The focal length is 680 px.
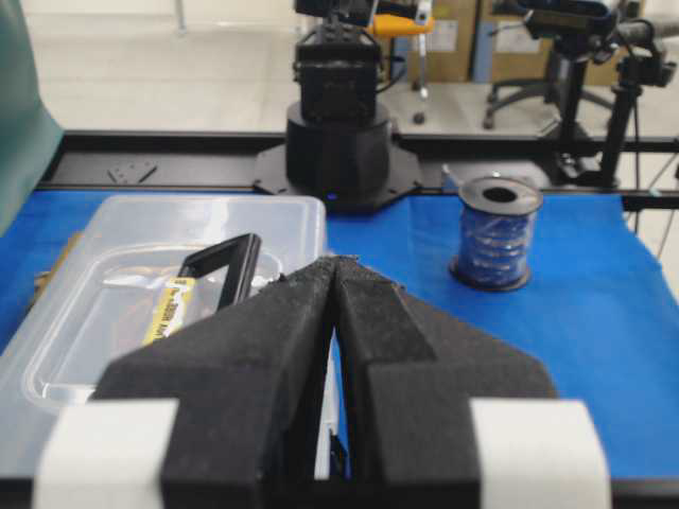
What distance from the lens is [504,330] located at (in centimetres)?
13.8

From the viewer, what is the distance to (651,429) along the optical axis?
0.087 m

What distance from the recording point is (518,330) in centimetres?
13.0

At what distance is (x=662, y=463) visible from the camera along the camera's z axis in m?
0.087
